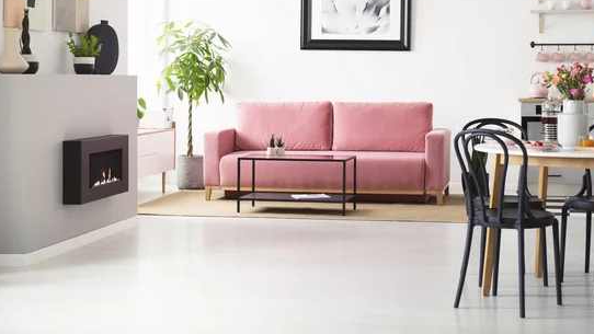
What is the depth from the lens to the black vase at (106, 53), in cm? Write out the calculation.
Opposite edges: (101, 20), (109, 74)
True size across the line of sight ≈ 38.2 cm
Size in the image = √((109 − 101)² + (74 − 20)²) = 55 px
Focal length ≈ 910 px
Distance from the camera = focal length × true size / size in the image = 910 × 38.2 / 55 = 632.0 cm
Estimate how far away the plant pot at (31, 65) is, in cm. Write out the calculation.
Opposite edges: (30, 53), (30, 74)
True size across the line of sight ≈ 12.1 cm
Size in the image = 74 − 53 = 21 px
Distance from the camera = focal length × true size / size in the image = 910 × 12.1 / 21 = 524.3 cm
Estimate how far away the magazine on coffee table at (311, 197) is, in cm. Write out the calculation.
Opposite edges: (291, 197), (330, 196)
True size across the line of sight ≈ 31.1 cm
Size in the image = √((330 − 291)² + (197 − 196)²) = 39 px
Distance from the camera = focal length × true size / size in the image = 910 × 31.1 / 39 = 725.7 cm
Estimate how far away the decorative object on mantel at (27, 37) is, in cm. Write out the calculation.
Opposite edges: (24, 9), (35, 73)
True size across the line of sight ≈ 39.0 cm
Size in the image = √((35 − 24)² + (73 − 9)²) = 65 px
Distance from the camera = focal length × true size / size in the image = 910 × 39.0 / 65 = 546.0 cm
